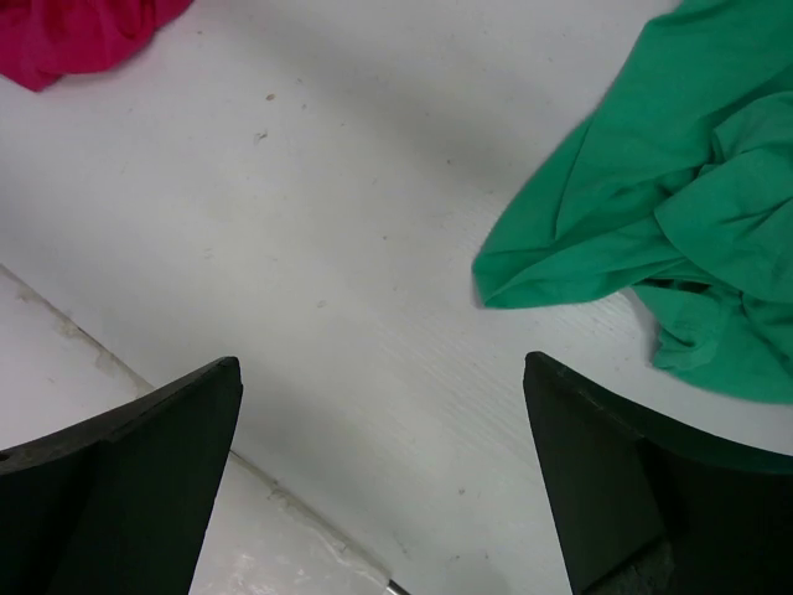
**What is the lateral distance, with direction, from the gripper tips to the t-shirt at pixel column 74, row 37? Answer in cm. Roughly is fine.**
left: 21 centimetres

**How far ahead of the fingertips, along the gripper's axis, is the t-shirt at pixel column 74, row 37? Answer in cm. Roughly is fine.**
27 centimetres

